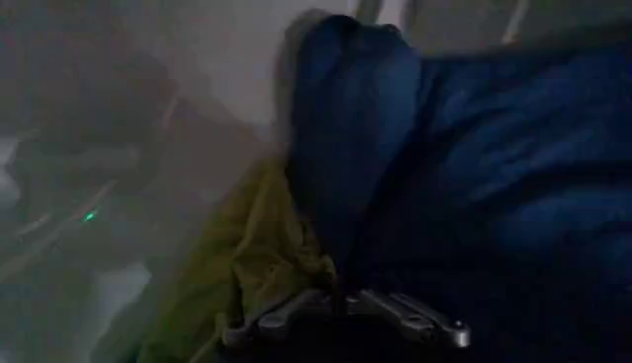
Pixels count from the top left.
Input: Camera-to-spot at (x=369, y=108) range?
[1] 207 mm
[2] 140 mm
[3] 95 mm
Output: [2] 140 mm
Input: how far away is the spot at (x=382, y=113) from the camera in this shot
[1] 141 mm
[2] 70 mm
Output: [1] 141 mm
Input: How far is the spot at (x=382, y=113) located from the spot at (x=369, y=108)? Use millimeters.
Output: 6 mm
